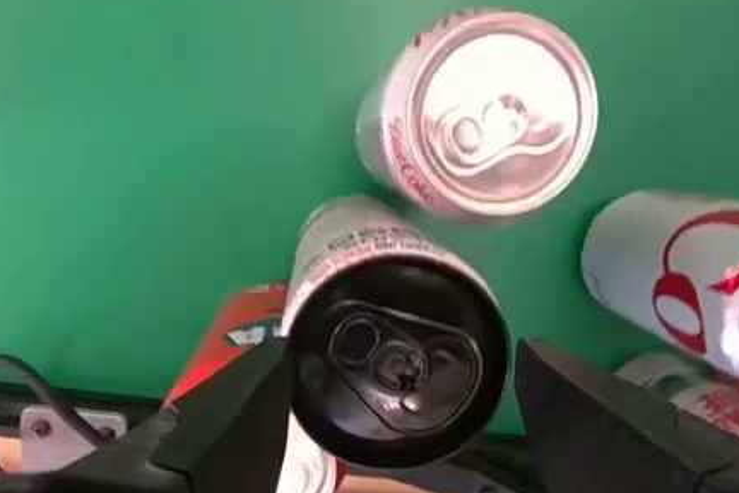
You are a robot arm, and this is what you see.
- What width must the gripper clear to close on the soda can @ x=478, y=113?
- approx. 6.1 cm
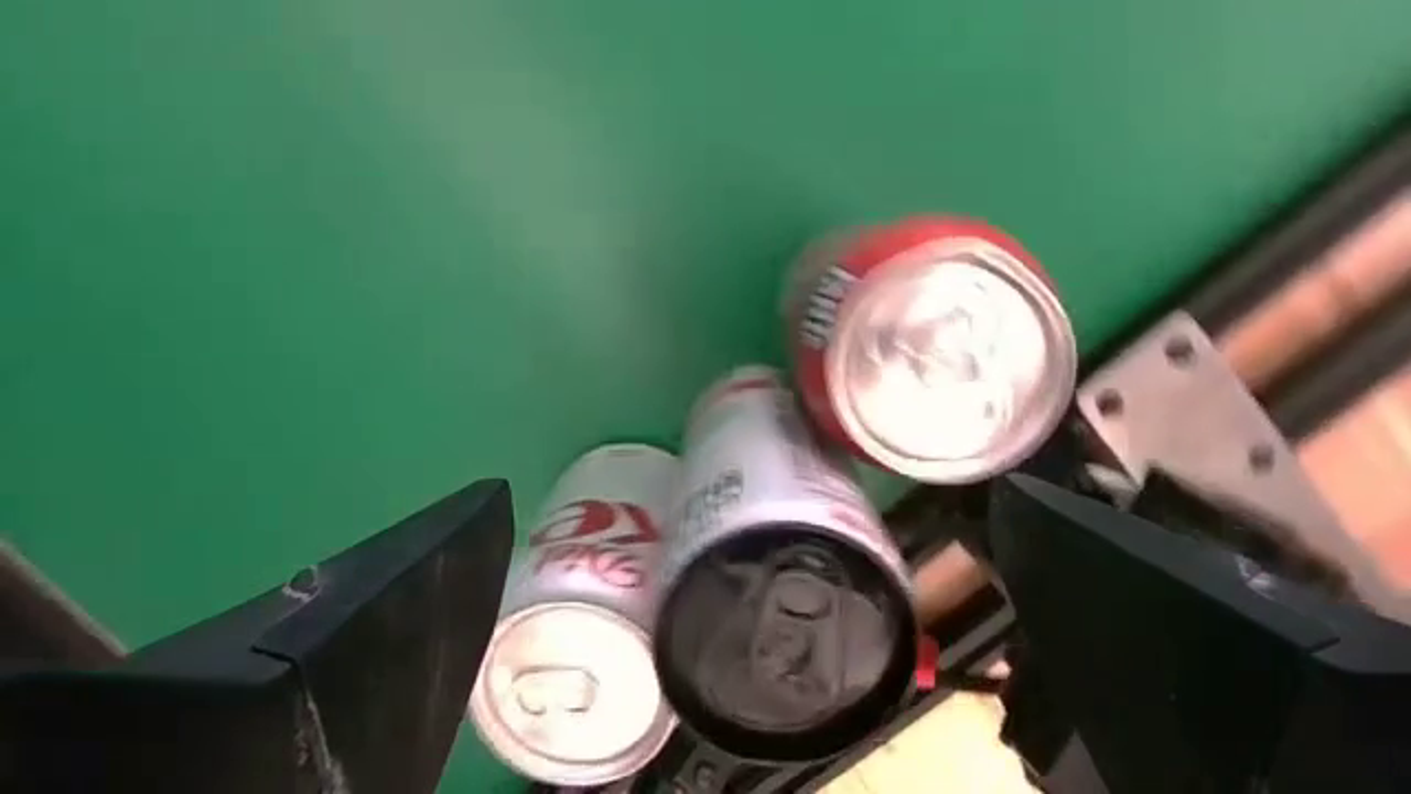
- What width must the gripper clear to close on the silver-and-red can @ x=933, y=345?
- approx. 6.5 cm
